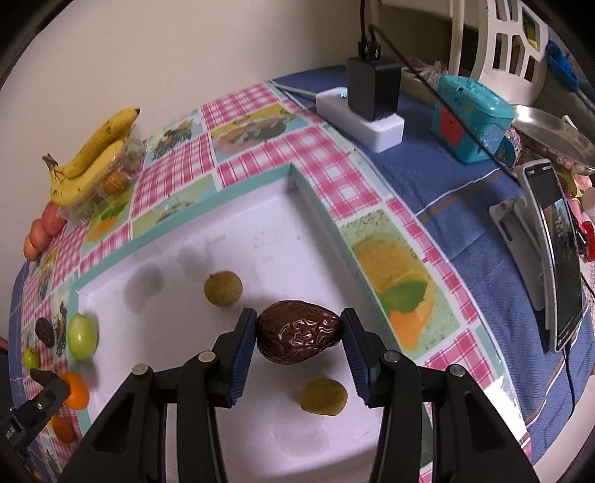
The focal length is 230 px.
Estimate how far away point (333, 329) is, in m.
0.110
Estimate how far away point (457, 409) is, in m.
0.045
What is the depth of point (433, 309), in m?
0.134
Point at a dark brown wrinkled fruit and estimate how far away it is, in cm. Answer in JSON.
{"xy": [299, 336], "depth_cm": 10.3}
